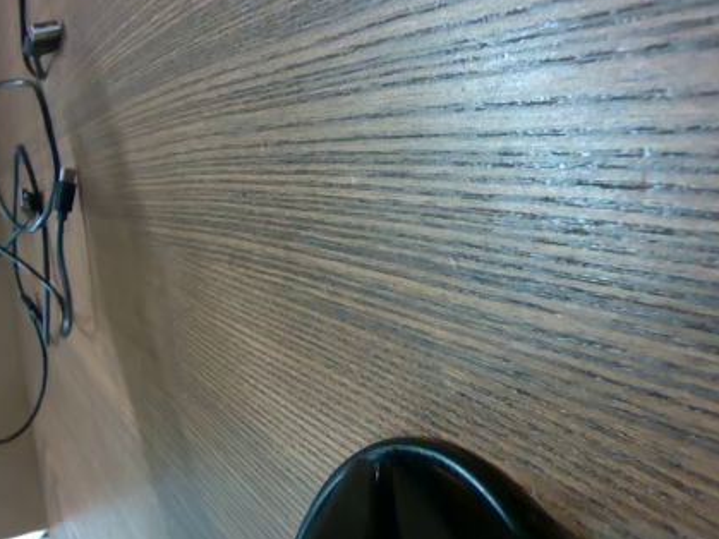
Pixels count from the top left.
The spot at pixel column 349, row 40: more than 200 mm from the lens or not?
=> No.
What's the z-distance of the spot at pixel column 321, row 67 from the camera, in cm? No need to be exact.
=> 10 cm.
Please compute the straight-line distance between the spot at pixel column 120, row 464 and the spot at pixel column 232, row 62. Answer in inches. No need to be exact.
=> 10 in.
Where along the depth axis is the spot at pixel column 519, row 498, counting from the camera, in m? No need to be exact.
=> 0.08 m.
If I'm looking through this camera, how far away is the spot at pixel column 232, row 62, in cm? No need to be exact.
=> 13 cm.
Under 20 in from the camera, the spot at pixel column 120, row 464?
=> Yes.
